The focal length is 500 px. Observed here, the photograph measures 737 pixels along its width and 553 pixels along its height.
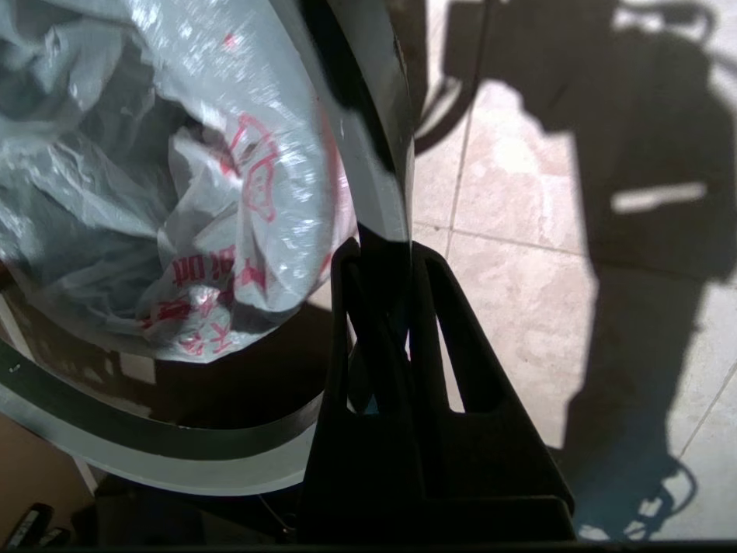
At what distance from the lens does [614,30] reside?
0.393m

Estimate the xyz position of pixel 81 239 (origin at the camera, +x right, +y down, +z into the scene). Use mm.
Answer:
(-195, -25, 333)

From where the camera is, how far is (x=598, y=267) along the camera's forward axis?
497mm

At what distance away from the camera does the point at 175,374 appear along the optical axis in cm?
80.6

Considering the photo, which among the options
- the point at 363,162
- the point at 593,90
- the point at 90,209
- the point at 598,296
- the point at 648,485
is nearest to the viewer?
the point at 363,162

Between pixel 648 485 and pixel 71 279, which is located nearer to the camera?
pixel 71 279

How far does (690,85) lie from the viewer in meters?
0.397

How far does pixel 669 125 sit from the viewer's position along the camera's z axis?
41.5cm

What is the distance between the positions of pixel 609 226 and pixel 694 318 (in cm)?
13.0

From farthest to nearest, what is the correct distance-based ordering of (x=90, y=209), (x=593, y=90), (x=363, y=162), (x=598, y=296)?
(x=598, y=296)
(x=593, y=90)
(x=90, y=209)
(x=363, y=162)

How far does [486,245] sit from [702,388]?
0.275m

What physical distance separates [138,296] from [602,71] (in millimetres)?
398

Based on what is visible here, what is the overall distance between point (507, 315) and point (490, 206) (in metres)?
0.130

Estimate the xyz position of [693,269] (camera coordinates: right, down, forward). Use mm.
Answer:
(302, -7, 469)

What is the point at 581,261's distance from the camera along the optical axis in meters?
0.498

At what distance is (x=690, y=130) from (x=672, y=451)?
37.6 cm

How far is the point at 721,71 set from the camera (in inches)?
15.19

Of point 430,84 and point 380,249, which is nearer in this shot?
point 380,249

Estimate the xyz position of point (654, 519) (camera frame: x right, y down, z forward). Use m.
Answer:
(0.367, 0.312, 0.646)

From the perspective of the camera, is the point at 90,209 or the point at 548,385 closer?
the point at 90,209

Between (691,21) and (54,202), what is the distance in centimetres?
46.8

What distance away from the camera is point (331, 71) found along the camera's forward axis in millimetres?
87

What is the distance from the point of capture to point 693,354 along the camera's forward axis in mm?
513
